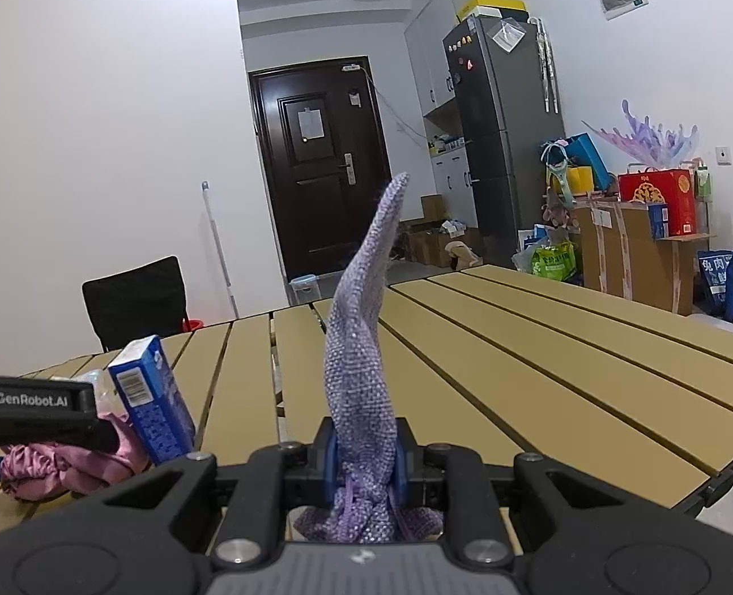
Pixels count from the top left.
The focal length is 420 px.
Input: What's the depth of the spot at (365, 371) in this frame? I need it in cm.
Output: Depth: 11.5 centimeters.
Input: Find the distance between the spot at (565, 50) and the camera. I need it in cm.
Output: It's 221.7 centimeters away.
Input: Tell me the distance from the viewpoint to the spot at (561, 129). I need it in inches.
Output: Close to 98.2 inches.
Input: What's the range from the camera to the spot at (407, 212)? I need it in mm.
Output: I'd estimate 4275 millimeters.
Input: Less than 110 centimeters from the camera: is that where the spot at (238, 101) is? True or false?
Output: false
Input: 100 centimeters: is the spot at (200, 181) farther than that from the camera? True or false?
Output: true
